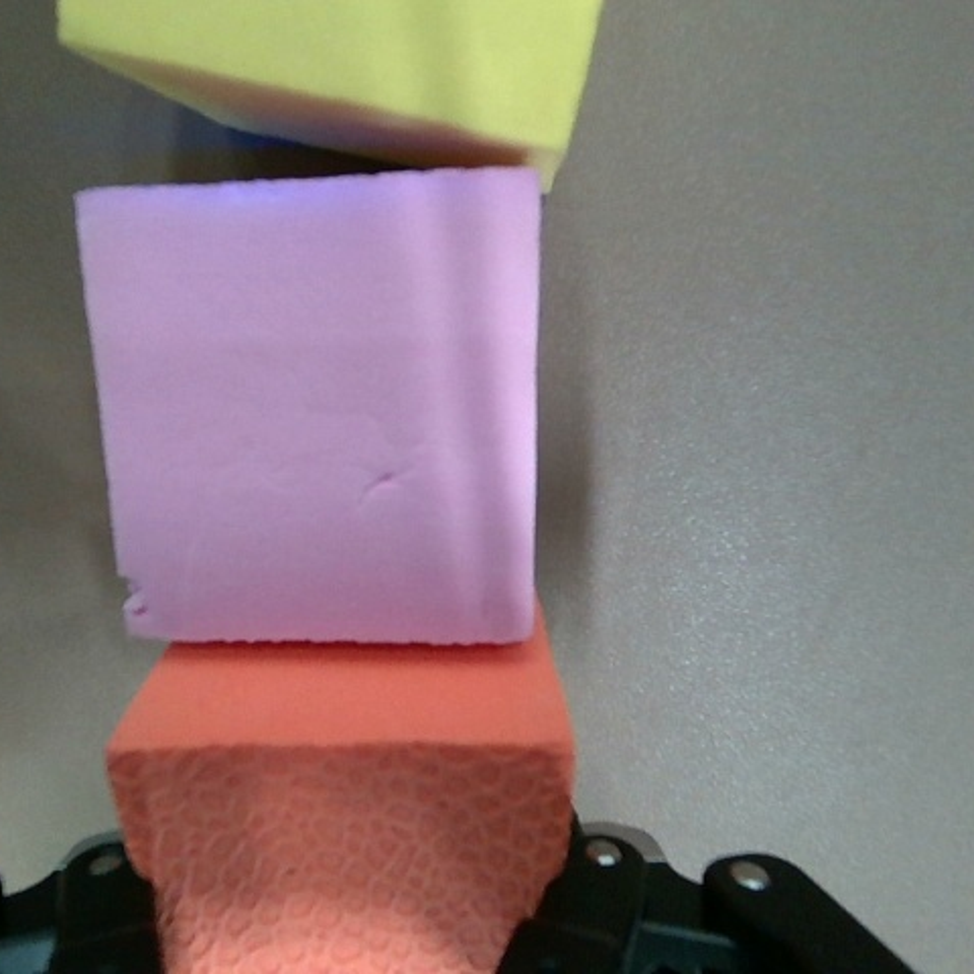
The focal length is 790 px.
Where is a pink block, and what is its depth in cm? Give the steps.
Location: (317, 343)
Edges: (308, 179), (308, 638)
Size in pixels = 638 - 179 = 459 px
Physical size ≈ 6.2 cm
Depth = focal length × physical size / size in pixels = 790 × 6.2 / 459 = 10.7 cm
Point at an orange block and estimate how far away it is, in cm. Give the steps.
Location: (339, 810)
Edges: (122, 824), (570, 792)
Size in pixels = √((570 - 122)² + (824 - 792)²) = 449 px
Physical size ≈ 5.7 cm
Depth = focal length × physical size / size in pixels = 790 × 5.7 / 449 = 10.0 cm
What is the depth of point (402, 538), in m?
0.108
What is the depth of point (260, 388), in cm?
10.4
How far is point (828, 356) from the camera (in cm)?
15.3
